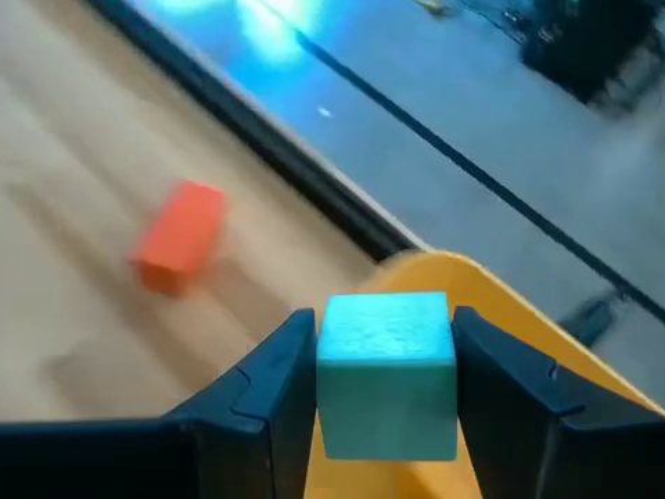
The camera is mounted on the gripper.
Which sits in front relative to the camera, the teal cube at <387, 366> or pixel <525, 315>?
the teal cube at <387, 366>
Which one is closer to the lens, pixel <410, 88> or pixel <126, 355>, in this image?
pixel <126, 355>
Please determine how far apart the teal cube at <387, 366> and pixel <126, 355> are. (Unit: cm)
18.6 cm
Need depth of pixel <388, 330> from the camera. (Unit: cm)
9.7 cm
